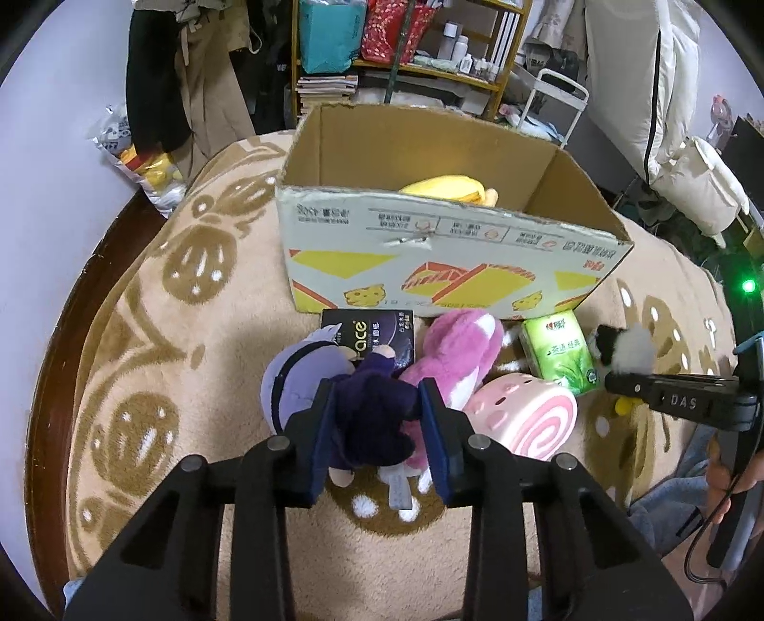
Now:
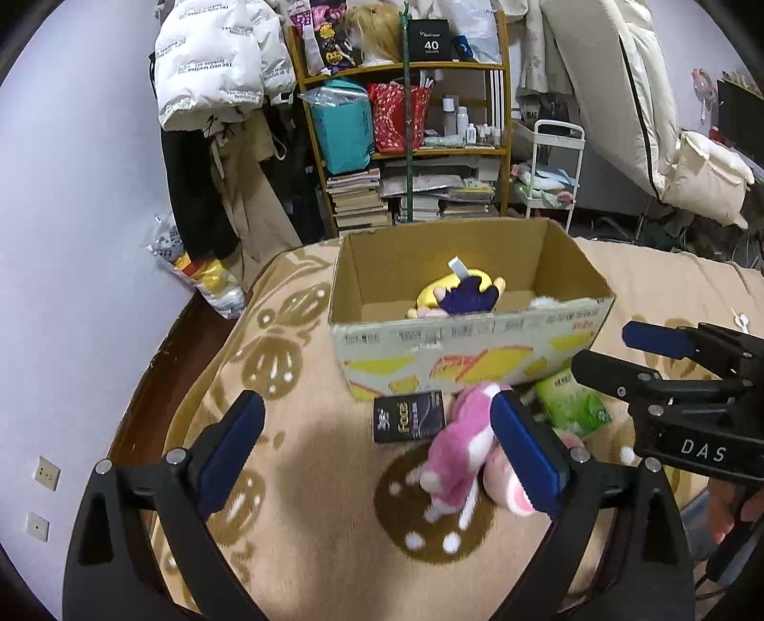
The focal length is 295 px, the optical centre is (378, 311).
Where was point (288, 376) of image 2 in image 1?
[216, 275]
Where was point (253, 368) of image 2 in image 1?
[177, 263]
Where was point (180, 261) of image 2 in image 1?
[125, 154]
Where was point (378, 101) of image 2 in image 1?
[376, 9]
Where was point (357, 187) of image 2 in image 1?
[330, 90]
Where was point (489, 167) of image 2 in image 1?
[476, 100]
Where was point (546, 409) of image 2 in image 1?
[531, 355]
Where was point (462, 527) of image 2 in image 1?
[423, 491]
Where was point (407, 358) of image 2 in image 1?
[379, 257]
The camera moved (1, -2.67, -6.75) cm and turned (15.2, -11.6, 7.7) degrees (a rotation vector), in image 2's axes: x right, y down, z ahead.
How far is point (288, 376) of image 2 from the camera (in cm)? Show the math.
Match in image 1: (216, 275)
Lens distortion: too large to triangulate
Estimated depth ≈ 33.9 cm
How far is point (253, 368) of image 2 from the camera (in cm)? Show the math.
Match in image 1: (177, 263)
Lens distortion: too large to triangulate
Estimated depth ≈ 35.4 cm
